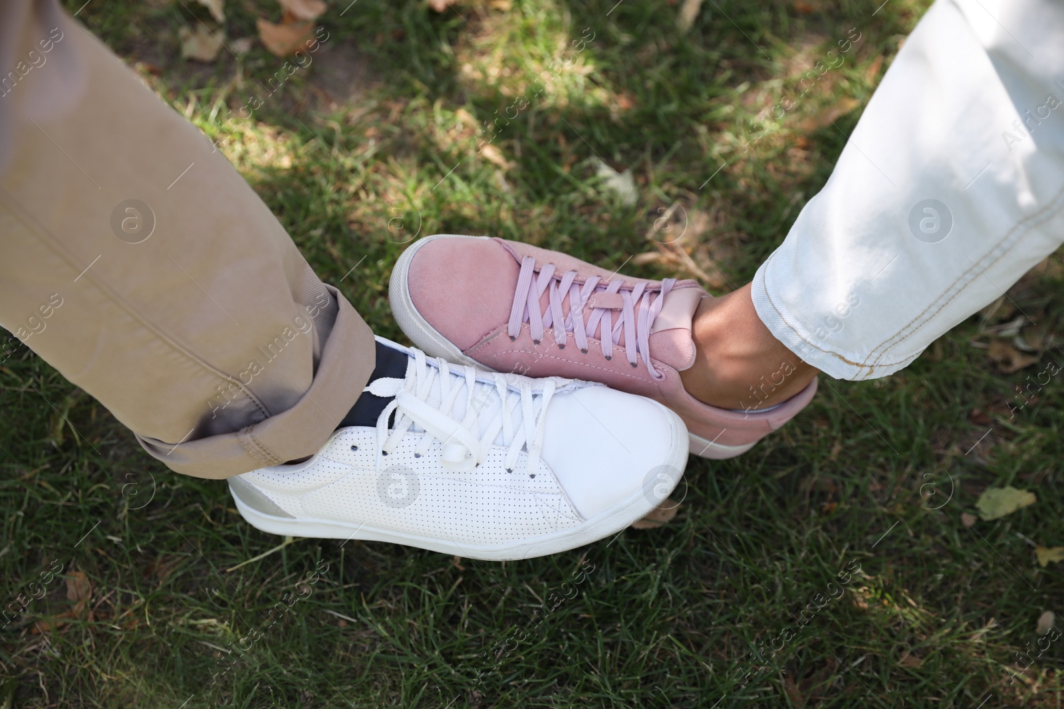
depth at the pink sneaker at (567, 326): 22.2 in
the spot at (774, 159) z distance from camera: 27.7 in
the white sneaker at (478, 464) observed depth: 20.6 in
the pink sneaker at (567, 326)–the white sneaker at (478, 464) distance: 4.3 in
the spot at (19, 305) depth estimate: 14.2 in
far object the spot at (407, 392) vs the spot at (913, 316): the spot at (407, 392)
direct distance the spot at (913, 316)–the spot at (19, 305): 15.7 in
